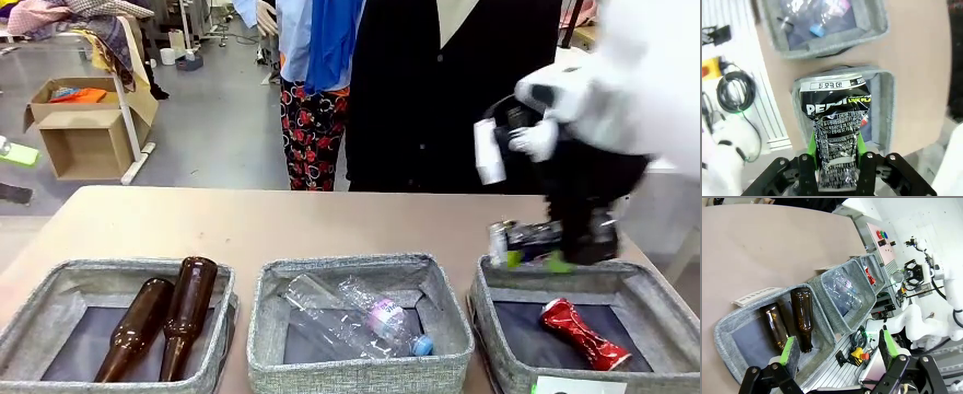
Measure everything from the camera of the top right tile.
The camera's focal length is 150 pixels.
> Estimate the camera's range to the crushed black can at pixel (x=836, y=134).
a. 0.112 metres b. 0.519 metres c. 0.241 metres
a
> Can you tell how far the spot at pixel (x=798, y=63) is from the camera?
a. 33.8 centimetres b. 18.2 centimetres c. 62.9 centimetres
a
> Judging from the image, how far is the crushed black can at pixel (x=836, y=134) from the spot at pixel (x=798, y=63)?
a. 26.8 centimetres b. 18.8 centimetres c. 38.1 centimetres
a
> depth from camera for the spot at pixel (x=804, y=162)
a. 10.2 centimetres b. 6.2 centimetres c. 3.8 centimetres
a
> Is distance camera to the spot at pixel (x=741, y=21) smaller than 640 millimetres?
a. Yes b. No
a
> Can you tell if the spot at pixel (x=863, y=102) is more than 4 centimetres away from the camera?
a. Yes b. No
a
